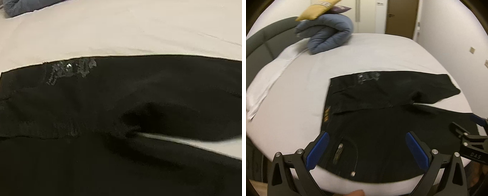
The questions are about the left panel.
The surface at (56, 180) and the surface at (25, 29): which is further from the camera?
=> surface at (25, 29)
camera-to-surface at (4, 31) minus camera-to-surface at (32, 62) in mm?
=> 321
Compute the depth difference, the surface at (47, 161) minus the surface at (9, 195). Give it in mm.
=> 52
Checking: how far is the surface at (68, 152) from my camera right now in mm?
=> 403
